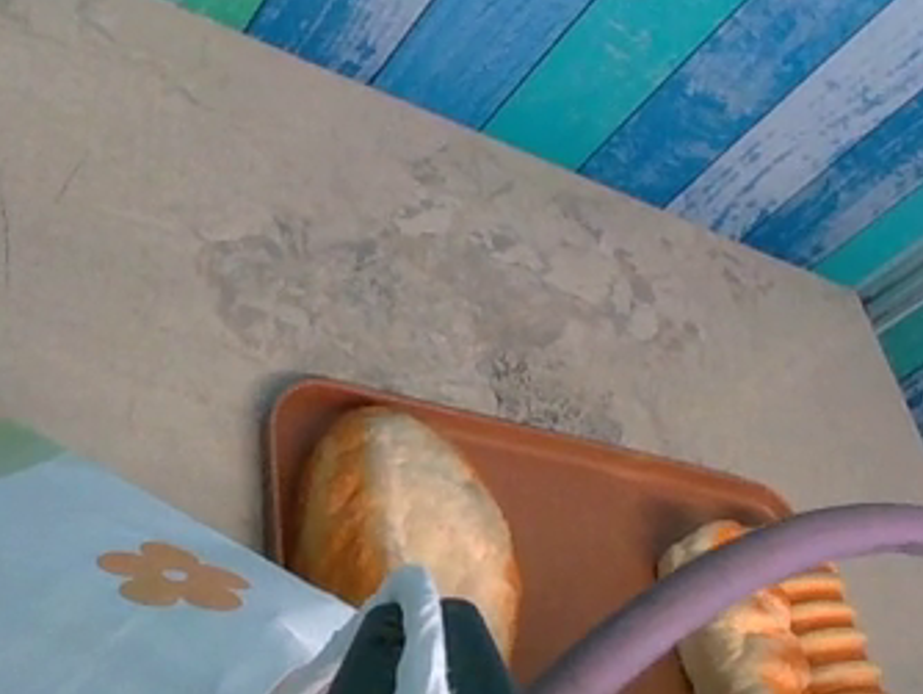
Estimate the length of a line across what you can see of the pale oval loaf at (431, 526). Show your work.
Actual size ≈ 9.2 cm
Endpoints: (304, 482), (513, 555)
Size in the image = √((513 − 304)² + (555 − 482)²) = 221 px
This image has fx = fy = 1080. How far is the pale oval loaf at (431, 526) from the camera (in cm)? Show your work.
Distance from the camera = focal length × actual size ÷ size in the image = 1080 × 9.2 ÷ 221 = 45.0 cm
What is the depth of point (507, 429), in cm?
57.7
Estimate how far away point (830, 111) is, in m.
0.821
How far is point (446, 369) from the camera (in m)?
0.592
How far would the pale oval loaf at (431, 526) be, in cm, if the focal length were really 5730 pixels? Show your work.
Distance from the camera = focal length × actual size ÷ size in the image = 5730 × 9.2 ÷ 221 = 238.5 cm
